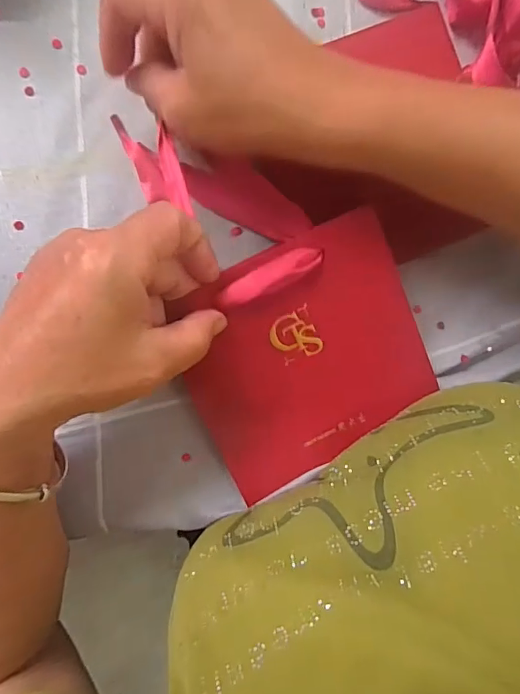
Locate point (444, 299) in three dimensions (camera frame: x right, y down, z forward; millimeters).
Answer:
(120, -30, 304)

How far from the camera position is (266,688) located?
0.21 m

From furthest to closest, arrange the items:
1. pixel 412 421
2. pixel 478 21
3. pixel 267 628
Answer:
pixel 478 21
pixel 412 421
pixel 267 628

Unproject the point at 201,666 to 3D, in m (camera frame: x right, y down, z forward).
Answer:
(-0.027, 0.150, 0.228)

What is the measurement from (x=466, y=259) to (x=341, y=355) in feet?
0.34

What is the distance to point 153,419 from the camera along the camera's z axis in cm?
29.9

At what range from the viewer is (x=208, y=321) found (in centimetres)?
24.3

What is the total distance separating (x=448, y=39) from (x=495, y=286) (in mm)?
157

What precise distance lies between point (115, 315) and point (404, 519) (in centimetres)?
16.1

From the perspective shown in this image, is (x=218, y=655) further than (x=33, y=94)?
No

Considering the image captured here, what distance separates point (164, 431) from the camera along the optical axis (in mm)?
300

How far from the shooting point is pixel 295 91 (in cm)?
21.5

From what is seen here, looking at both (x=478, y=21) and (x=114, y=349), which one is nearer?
(x=114, y=349)

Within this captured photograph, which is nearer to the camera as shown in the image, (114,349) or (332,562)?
(114,349)

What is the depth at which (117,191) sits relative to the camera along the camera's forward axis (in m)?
0.30

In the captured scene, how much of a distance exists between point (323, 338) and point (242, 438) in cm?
7.7

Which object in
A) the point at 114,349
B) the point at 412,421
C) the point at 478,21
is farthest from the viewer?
the point at 478,21

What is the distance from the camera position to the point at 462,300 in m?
0.30

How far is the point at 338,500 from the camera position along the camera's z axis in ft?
0.83

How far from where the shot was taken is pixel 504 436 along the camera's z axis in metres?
0.22

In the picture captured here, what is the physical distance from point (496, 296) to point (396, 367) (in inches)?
3.15

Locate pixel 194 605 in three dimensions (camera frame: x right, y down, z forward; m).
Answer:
(-0.033, 0.135, 0.254)

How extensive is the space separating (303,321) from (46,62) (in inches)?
8.42
